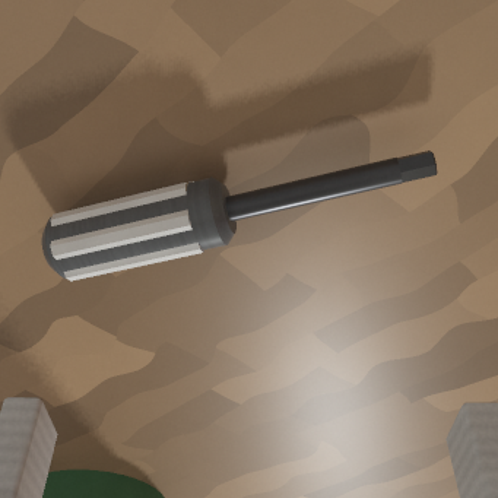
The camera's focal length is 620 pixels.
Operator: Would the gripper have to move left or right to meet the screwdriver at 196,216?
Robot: Left
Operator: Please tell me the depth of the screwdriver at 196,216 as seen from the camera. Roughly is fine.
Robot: ~7 in
